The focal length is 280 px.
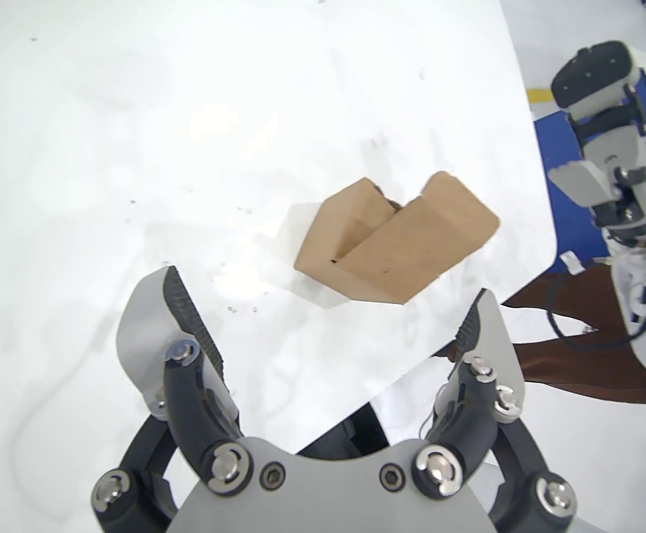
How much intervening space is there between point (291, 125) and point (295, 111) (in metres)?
0.017

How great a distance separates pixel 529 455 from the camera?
0.068 metres

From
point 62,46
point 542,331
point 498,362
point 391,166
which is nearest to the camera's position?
point 498,362

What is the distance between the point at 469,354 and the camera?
0.085 m

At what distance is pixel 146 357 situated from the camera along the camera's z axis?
75 mm

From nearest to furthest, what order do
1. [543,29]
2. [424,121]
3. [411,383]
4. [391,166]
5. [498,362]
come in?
[498,362] → [391,166] → [424,121] → [411,383] → [543,29]

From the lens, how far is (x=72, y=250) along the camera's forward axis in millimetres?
202

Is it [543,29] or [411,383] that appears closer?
[411,383]

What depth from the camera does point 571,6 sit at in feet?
7.949

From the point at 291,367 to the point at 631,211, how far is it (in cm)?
30.8

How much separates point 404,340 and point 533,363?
80.8 cm

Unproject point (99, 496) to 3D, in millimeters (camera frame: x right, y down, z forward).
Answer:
(-55, 56, 62)

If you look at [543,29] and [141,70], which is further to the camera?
[543,29]

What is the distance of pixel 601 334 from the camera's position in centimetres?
72.4

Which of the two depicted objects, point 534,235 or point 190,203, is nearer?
point 190,203

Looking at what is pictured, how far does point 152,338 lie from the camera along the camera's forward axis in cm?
7.6

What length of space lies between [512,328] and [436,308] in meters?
1.597

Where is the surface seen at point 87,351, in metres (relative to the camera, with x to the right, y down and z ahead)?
(-0.175, 0.063, 0.202)

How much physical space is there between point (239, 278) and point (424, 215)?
166 mm

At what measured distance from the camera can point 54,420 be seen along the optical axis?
189 millimetres

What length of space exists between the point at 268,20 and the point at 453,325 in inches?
16.75

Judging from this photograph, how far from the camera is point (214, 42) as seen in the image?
0.847 ft

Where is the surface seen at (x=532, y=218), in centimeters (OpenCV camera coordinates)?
(39.1, -9.0, 51.0)
